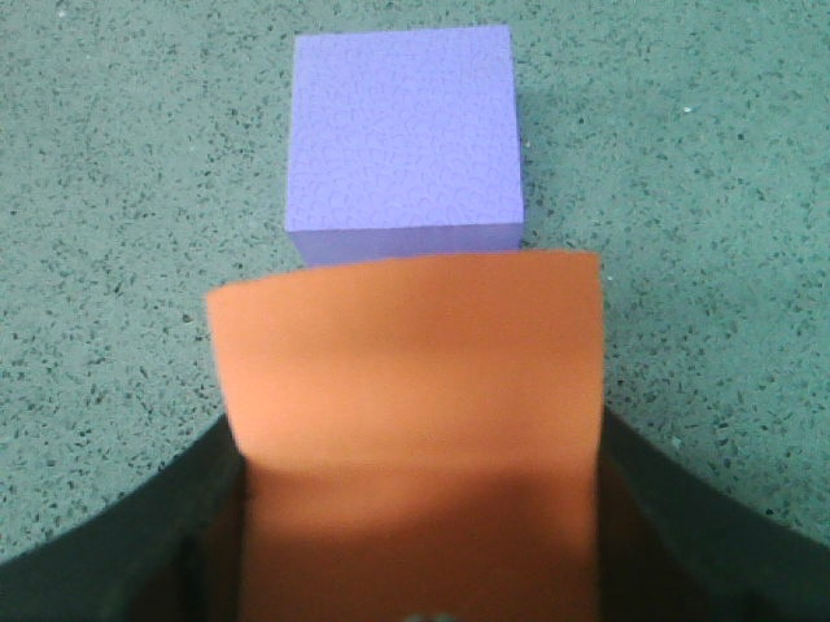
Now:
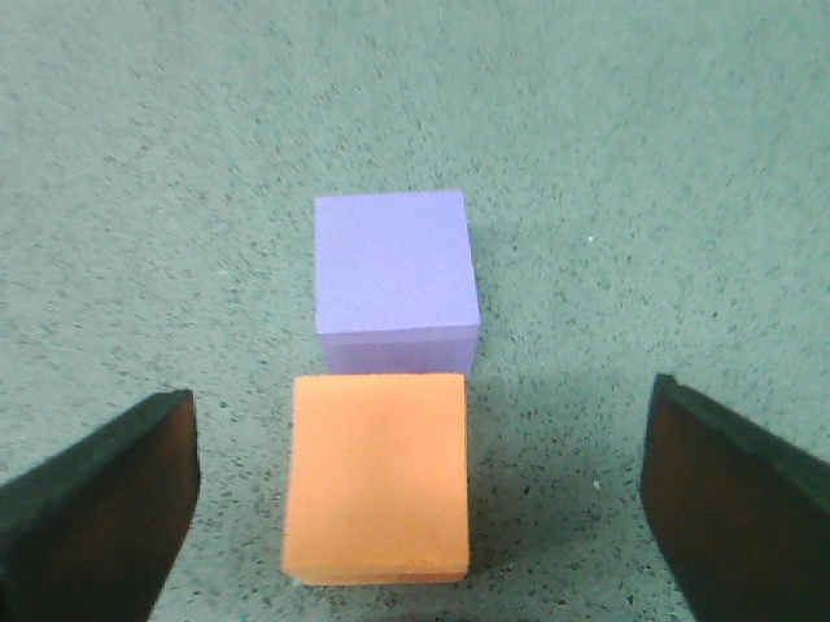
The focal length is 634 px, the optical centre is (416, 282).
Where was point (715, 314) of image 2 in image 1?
out of view
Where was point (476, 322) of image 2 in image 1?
[518, 218]
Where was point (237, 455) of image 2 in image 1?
[201, 383]
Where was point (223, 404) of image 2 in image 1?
[186, 318]
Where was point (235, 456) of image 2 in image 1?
[198, 385]
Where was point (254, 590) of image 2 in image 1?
hidden
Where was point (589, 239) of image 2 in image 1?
[686, 109]
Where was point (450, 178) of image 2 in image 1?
[496, 25]
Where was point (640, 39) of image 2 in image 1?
out of view
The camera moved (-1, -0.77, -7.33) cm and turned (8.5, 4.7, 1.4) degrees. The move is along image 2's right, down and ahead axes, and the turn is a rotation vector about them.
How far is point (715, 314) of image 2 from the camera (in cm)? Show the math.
Same point in image 1: out of view, so can't triangulate
Depth: about 30.1 cm
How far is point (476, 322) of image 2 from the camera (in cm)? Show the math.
Same point in image 1: (518, 218)
Lens distortion: small
Without the rotation = (518, 218) rotated by (-8.5, -4.7, -1.4) degrees = (464, 311)
Parallax in x = 464 - 476 = -12 px
Pixels from centre = 464 - 416 = 48 px
Depth = (focal length * move right - pixels from centre * move ahead) / parallax = (634 * (-1) - 48 * (-7.33)) / (-12) = (-634 - (-351.84)) / (-12) = -282.16 / (-12) = 23.5 cm
